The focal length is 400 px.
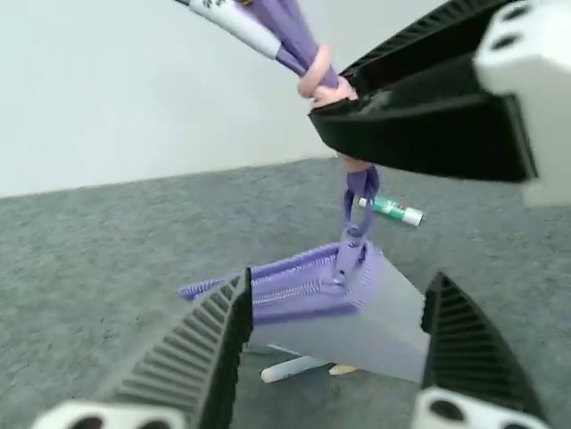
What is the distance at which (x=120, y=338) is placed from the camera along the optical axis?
347 millimetres

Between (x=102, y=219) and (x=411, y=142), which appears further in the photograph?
(x=102, y=219)

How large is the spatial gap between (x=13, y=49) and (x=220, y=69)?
0.681ft

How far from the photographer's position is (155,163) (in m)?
0.52

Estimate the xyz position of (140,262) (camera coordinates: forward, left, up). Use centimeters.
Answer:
(41.6, 14.7, -4.9)

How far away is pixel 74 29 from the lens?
39.4 cm

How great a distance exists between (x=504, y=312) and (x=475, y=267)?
6.4cm

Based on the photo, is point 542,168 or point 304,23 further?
point 304,23

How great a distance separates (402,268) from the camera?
463mm

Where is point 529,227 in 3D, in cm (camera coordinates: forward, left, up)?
(56.0, -34.0, -1.8)

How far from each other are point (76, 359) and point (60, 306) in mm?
60

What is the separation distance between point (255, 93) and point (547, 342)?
0.43 metres

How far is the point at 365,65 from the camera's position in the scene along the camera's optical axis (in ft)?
0.47

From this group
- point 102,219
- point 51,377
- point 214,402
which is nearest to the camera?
point 214,402

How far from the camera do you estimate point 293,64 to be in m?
0.13

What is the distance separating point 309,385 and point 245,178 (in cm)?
30.2

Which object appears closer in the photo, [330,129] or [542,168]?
[542,168]

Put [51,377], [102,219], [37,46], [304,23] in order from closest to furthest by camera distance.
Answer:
[304,23] → [51,377] → [37,46] → [102,219]

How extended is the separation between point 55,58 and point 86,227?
0.573 ft

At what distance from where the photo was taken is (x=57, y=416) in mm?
69

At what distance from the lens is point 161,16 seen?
0.42 meters

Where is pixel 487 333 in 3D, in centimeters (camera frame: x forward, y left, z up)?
(9.5, -4.8, -2.8)

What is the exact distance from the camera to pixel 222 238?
46.0 centimetres
